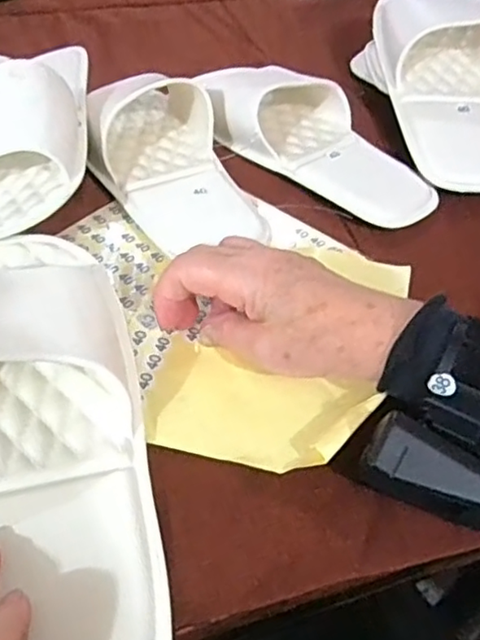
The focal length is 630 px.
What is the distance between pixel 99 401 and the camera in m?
0.32

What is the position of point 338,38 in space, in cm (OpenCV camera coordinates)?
(10.0, -28.5, 64.0)

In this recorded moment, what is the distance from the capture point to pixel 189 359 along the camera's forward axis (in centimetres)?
35.7

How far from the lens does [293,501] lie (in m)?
0.30

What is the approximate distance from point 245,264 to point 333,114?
0.26m

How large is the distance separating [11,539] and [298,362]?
15.4 cm

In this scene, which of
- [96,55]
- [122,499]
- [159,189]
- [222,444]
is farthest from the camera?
[96,55]

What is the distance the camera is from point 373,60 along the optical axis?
56.0 cm

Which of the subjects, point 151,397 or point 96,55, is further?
point 96,55

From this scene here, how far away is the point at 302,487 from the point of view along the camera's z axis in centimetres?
30.4

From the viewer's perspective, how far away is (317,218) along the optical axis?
1.472 ft

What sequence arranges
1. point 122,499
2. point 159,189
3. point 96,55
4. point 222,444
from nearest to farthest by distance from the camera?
point 122,499 < point 222,444 < point 159,189 < point 96,55

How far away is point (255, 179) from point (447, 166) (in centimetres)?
14.8

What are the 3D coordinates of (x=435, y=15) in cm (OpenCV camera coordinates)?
(17.4, -27.1, 56.2)

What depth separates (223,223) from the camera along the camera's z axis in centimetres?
41.6

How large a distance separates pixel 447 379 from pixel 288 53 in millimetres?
434

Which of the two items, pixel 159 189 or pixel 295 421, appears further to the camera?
pixel 159 189

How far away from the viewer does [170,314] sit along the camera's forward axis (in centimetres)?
34.4

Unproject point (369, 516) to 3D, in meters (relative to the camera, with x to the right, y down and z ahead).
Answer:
(0.063, 0.095, 0.303)

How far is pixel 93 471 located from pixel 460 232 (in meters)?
0.31

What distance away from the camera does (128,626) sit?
25.2 cm
